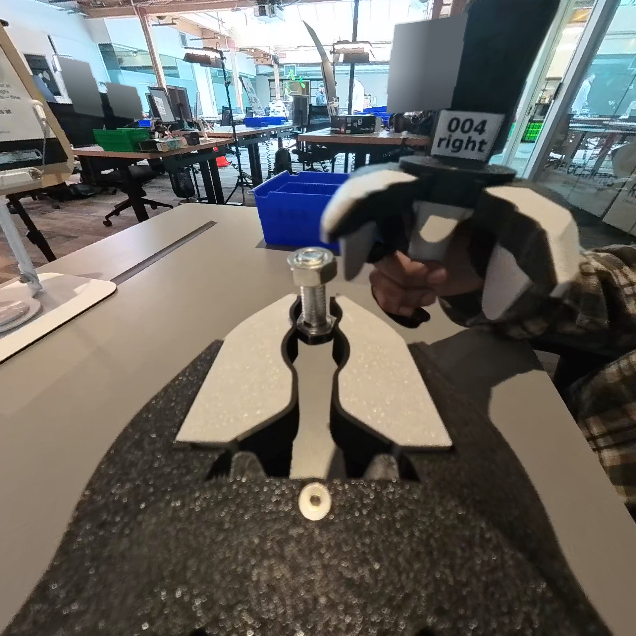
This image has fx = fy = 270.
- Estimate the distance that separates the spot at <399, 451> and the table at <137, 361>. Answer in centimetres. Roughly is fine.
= 31
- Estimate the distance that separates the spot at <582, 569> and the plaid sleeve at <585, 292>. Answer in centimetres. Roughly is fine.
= 22
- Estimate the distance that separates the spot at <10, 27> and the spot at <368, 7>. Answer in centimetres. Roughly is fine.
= 602
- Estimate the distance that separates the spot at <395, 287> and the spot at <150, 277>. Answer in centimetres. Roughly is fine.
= 41
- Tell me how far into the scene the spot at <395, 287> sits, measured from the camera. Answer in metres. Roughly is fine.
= 0.20
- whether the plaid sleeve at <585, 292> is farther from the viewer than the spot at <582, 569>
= yep
